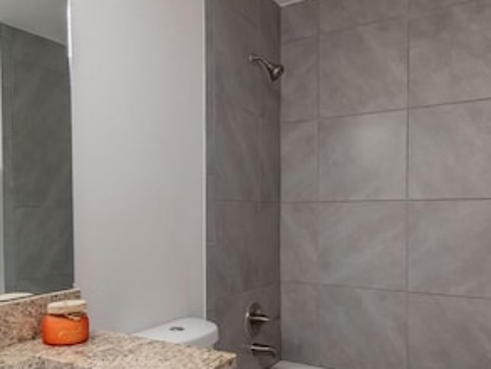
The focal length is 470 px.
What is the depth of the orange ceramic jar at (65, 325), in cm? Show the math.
Endpoints: (41, 322), (89, 322)
Real size ~ 13.2 cm
Size in the image = 89 - 41 = 48 px
Depth = focal length * real size / size in the image = 470 * 13.2 / 48 = 129.2 cm
